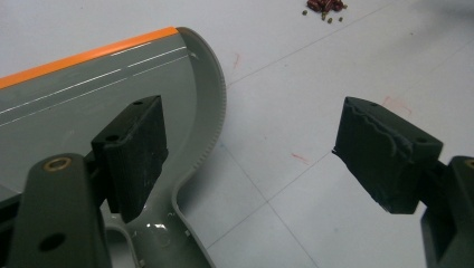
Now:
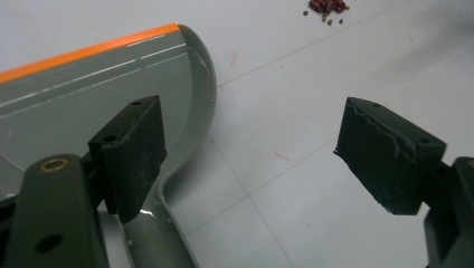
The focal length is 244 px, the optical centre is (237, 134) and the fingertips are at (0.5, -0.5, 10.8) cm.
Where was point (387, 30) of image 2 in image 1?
[387, 26]
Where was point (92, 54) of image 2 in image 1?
[83, 60]
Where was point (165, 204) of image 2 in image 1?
[179, 213]
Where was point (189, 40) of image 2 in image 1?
[190, 43]
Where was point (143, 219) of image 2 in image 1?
[155, 233]
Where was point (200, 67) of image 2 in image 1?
[204, 68]
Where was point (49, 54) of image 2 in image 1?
[42, 61]
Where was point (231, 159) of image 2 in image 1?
[245, 162]
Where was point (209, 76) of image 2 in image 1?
[215, 76]
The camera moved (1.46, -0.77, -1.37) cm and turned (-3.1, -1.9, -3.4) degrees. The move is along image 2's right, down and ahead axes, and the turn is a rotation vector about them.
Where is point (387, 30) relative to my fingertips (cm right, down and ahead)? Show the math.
In image 1: (387, 26)
Lens distortion: small
With the camera's turn undone = (387, 26) rotated by (3.1, 1.9, 3.4) degrees = (409, 17)
Shift in x = 409 - 387 = 22 px
Pixels from centre = 409 - 237 = 172 px
Depth = (focal length * move right - pixels from centre * move ahead) / shift = (244 * 1.46 - 172 * (-1.37)) / 22 = (356.24 - (-235.64)) / 22 = 591.88 / 22 = 26.9 cm
Right of the camera: about 16.8 cm
Down from the camera: about -11.6 cm
From the fingertips = (right, down, depth) - fingertips = (16.8, -11.6, 26.9) - (0.5, -0.5, 10.8) = (16.3, -11.1, 16.1) cm
Would the fingertips close on that exact spot? no
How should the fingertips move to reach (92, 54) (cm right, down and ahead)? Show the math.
In image 1: (83, 60)
Lens distortion: small
With the camera's turn undone = (83, 60) rotated by (3.1, 1.9, 3.4) degrees = (96, 38)
Shift in y = 38 - 54 = -16 px
Pixels from centre = 38 - 134 = -96 px
Depth = (focal length * move down - pixels from centre * move ahead) / shift = (244 * (-0.77) - (-96) * (-1.37)) / (-16) = (-187.88 - 131.52) / (-16) = -319.4 / (-16) = 20.0 cm
Right of the camera: about -12.0 cm
Down from the camera: about -6.7 cm
From the fingertips = (right, down, depth) - fingertips = (-12.0, -6.7, 20.0) - (0.5, -0.5, 10.8) = (-12.5, -6.2, 9.2) cm
Would the fingertips close on that exact spot? no
